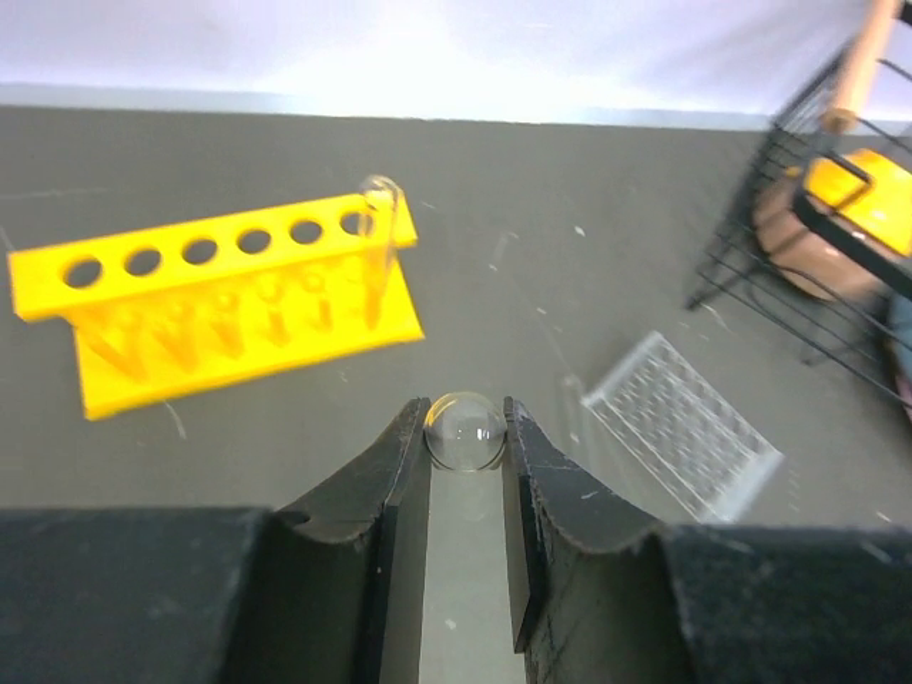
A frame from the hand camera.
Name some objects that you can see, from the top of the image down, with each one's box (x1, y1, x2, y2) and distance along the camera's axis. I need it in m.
black wire basket: [687, 46, 912, 409]; 0.515 m
yellow test tube rack: [9, 177, 423, 419]; 0.303 m

